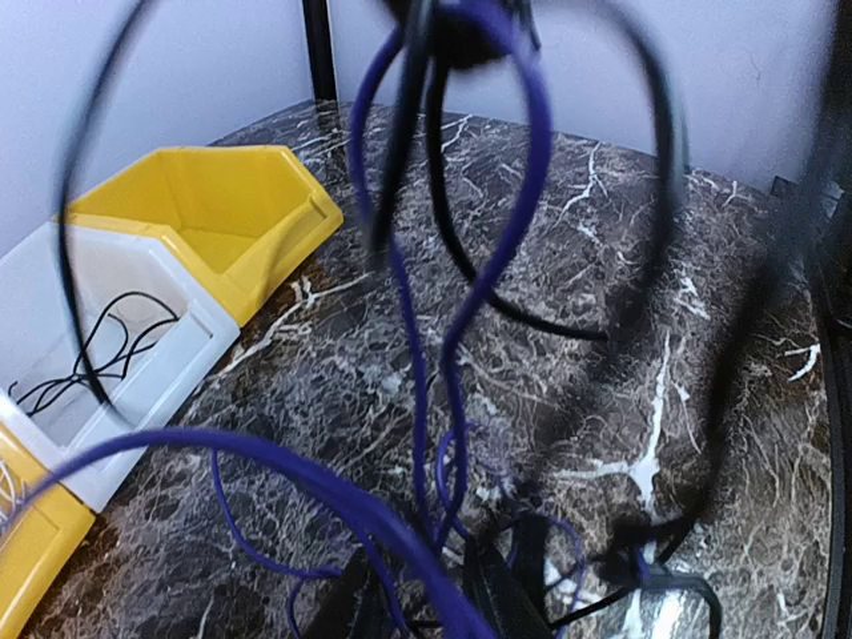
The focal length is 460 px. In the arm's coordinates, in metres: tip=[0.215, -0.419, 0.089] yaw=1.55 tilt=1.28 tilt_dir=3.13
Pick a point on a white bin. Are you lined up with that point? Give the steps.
White bin: at (113, 262)
Where the gripper would land if it went straight down: (432, 626)
Offset right in the picture ≈ -0.178 m
Offset up in the picture ≈ 0.157 m
Picture right, in the arm's axes = (cos(yaw), sin(yaw)) = (cos(1.55), sin(1.55)) = (0.021, 1.000)
Picture up, in the arm's axes = (-sin(yaw), cos(yaw)) = (-1.000, 0.021)
Move = offset right * picture right + offset up * picture up = -0.178 * (0.021, 1.000) + 0.157 * (-1.000, 0.021) = (-0.161, -0.175) m
Goal = tip + move = (0.215, -0.419) + (-0.161, -0.175) = (0.054, -0.594) m
Length of the move = sqrt((-0.161)^2 + (-0.175)^2) = 0.238 m
Lined up (within 0.02 m)? 0.238 >= 0.02, so no
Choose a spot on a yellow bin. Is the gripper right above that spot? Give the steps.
Yellow bin: at (241, 213)
Where the gripper would land if it went straight down: (432, 626)
Offset right in the picture ≈ -0.141 m
Offset up in the picture ≈ 0.271 m
Picture right, in the arm's axes = (cos(yaw), sin(yaw)) = (cos(1.55), sin(1.55)) = (0.021, 1.000)
Picture up, in the arm's axes = (-sin(yaw), cos(yaw)) = (-1.000, 0.021)
Move = offset right * picture right + offset up * picture up = -0.141 * (0.021, 1.000) + 0.271 * (-1.000, 0.021) = (-0.274, -0.135) m
Goal = tip + move = (0.215, -0.419) + (-0.274, -0.135) = (-0.059, -0.554) m
Length of the move = sqrt((-0.274)^2 + (-0.135)^2) = 0.305 m
Lined up (within 0.02 m)? 0.305 >= 0.02, so no
